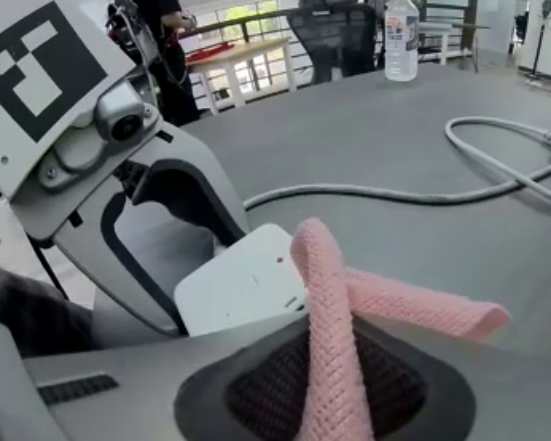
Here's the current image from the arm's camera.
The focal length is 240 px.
Q1. What's the depth of pixel (134, 160) in this frame?
A1. Somewhere near 14.9 cm.

Q2. What distance is the strip at (239, 280) from the camera at?
A2. 14.8 cm, roughly.

Q3. Which of pixel (429, 118) and the cloth at (335, 344) is at the greater distance from the camera?
A3. Pixel (429, 118) sits farther back.

